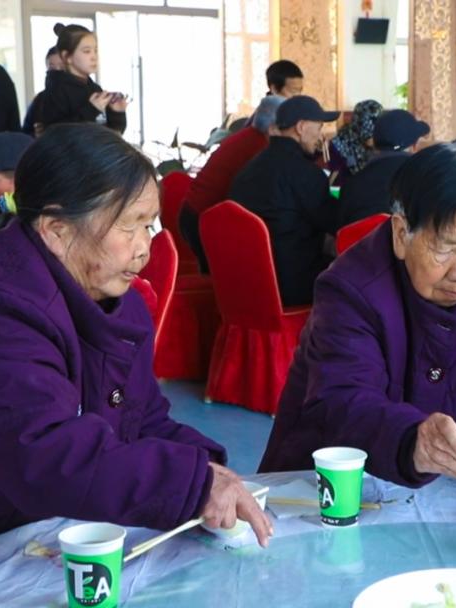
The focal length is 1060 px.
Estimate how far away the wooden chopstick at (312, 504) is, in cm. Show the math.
Edges: (270, 501), (381, 507)
Actual span: about 16.8 cm
Apparent span = sqrt((381 - 270)^2 + (507 - 501)^2) = 111 px
Distance = focal length * actual span / apparent span = 1060 * 16.8 / 111 = 160.4 cm
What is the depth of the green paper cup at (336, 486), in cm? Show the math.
Edges: (339, 446), (339, 526)
Actual span: about 11.4 cm
Apparent span = 526 - 446 = 80 px
Distance = focal length * actual span / apparent span = 1060 * 11.4 / 80 = 151.1 cm
